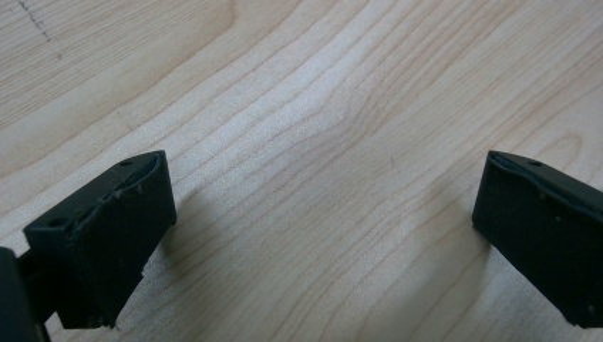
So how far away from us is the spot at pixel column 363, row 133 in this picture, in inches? Close to 4.2 inches.
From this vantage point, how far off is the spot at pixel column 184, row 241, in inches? Approximately 3.7 inches.
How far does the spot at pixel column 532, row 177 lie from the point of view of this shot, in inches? Somewhere near 2.7 inches.
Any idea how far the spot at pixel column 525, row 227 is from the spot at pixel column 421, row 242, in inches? 1.1 inches or so.
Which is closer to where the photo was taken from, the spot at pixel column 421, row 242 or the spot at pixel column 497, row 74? I'd say the spot at pixel column 421, row 242.
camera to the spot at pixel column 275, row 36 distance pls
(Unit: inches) The depth is 4.8 inches.
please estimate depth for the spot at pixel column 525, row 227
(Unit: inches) It's about 2.7 inches away.
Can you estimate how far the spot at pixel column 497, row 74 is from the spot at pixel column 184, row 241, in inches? About 5.0 inches, straight-line.
